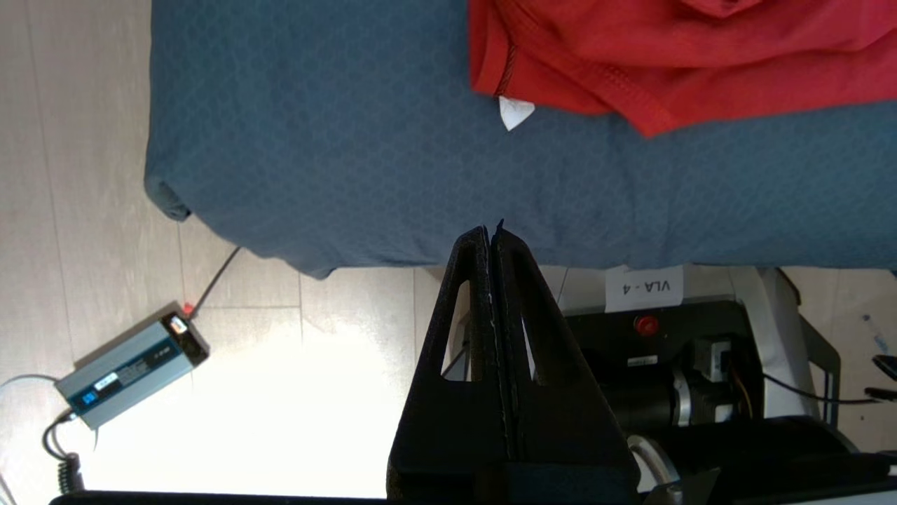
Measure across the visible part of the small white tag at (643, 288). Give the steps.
Actual size ≈ 10.0 cm
Endpoints: (606, 289), (683, 288)
Apparent size = √((683 − 606)² + (289 − 288)²) = 77 px
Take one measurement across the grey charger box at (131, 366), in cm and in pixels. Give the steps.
Actual size ≈ 11.9 cm
Endpoints: (114, 339), (150, 395)
Apparent size = √((150 − 114)² + (395 − 339)²) = 67 px
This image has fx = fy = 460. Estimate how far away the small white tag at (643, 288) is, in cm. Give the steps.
Distance from the camera = focal length × actual size / apparent size = 460 × 10.0 / 77 = 59.7 cm
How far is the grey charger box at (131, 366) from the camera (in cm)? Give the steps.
Distance from the camera = focal length × actual size / apparent size = 460 × 11.9 / 67 = 81.7 cm
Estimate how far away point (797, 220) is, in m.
0.259
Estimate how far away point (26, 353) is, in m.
0.814
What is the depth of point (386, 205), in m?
0.239
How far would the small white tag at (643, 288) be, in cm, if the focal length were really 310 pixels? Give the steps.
Distance from the camera = focal length × actual size / apparent size = 310 × 10.0 / 77 = 40.3 cm
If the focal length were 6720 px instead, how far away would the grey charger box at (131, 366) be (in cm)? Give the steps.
Distance from the camera = focal length × actual size / apparent size = 6720 × 11.9 / 67 = 1193.6 cm
